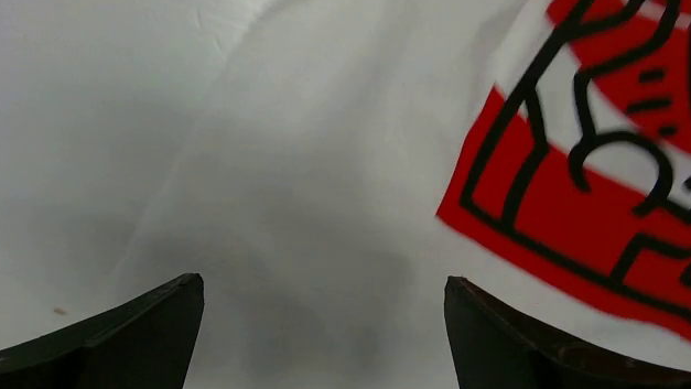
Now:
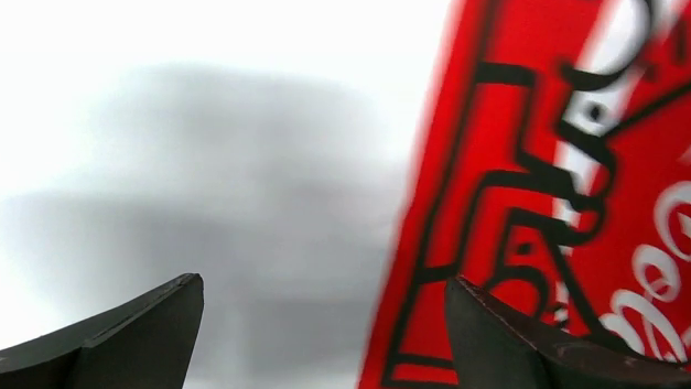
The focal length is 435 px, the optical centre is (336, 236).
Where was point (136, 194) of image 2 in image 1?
[260, 261]
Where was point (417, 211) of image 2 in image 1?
hidden
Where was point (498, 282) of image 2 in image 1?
hidden
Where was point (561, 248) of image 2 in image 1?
hidden
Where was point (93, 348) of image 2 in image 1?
on the gripper
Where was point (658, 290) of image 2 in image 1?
out of view
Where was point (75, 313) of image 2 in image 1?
hidden
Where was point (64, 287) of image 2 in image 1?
hidden
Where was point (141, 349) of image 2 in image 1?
on the gripper
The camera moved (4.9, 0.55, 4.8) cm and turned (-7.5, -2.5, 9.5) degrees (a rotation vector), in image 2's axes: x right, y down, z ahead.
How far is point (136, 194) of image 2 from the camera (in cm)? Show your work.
Same point in image 1: (260, 261)
Lens distortion: small
Corrected for the turn = (260, 261) rotated by (7.5, 2.5, -9.5) degrees = (280, 215)
Parallax in x = 280 − 136 = 144 px
Pixels from centre = 280 − 336 = -56 px
Depth = (focal length × move right − pixels from centre × move ahead) ÷ parallax = (435 × 4.9 − (-56) × 4.8) ÷ 144 = (2131.5 − (-268.8)) ÷ 144 = 2400.3 ÷ 144 = 16.7 cm
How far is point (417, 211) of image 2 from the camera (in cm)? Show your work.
Same point in image 1: hidden, so can't triangulate
Estimated depth ≈ 18.2 cm
